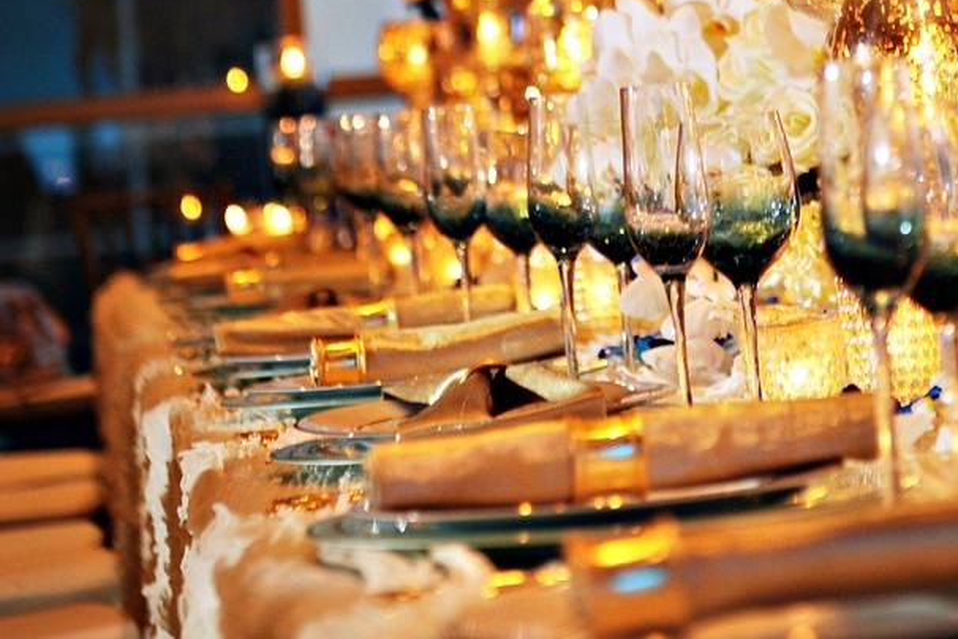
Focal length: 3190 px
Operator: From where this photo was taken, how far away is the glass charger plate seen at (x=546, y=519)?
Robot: Relative to the camera, the glass charger plate seen at (x=546, y=519) sits at a depth of 153cm.
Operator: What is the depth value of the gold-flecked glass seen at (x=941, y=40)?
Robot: The range from the camera to the gold-flecked glass seen at (x=941, y=40) is 192cm.
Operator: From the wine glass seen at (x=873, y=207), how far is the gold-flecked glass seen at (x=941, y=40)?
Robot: The vector from the wine glass seen at (x=873, y=207) to the gold-flecked glass seen at (x=941, y=40) has a length of 38cm.
